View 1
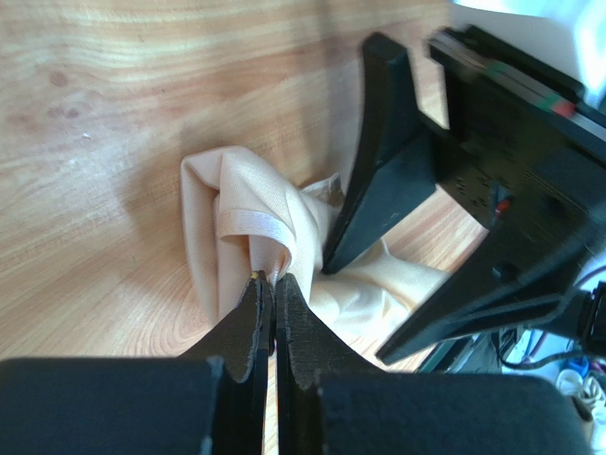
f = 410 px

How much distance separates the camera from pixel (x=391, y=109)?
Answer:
Close to 17 centimeters.
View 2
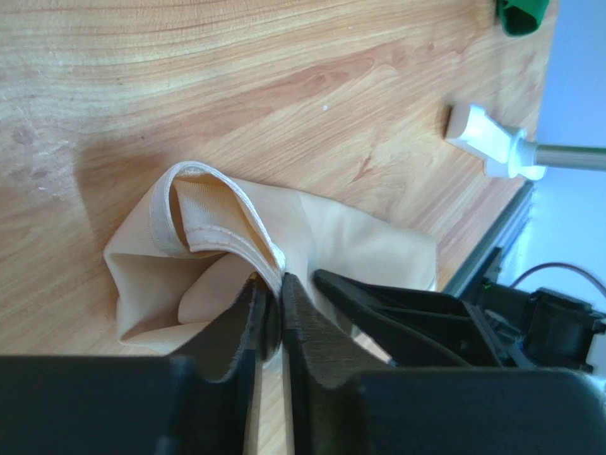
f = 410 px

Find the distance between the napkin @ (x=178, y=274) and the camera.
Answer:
About 16 centimeters from the camera.
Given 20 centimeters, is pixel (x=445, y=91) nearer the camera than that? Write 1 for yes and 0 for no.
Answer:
0
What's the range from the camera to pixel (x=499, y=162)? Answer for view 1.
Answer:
Around 16 centimeters.
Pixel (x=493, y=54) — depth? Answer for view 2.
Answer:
Around 41 centimeters.
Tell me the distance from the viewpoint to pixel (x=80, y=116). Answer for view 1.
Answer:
The depth is 14 centimeters.
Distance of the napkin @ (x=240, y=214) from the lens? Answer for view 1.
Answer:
Maybe 15 centimeters.
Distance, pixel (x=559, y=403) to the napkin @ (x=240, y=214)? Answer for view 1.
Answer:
Best guess: 12 centimeters.
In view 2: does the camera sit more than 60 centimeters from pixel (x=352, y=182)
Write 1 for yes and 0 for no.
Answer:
0
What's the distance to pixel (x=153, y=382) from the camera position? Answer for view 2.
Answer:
4 centimeters, roughly.
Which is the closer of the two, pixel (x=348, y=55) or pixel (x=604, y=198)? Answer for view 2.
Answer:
Pixel (x=348, y=55), it seems.
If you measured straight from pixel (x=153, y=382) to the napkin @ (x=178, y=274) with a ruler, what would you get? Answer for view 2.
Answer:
It comes to 13 centimeters.
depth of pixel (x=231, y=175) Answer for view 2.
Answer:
18 centimeters, roughly.
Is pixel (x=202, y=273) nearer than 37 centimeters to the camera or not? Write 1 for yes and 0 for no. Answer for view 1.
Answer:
1
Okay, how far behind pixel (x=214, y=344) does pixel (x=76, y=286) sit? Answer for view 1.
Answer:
6 centimeters more distance.
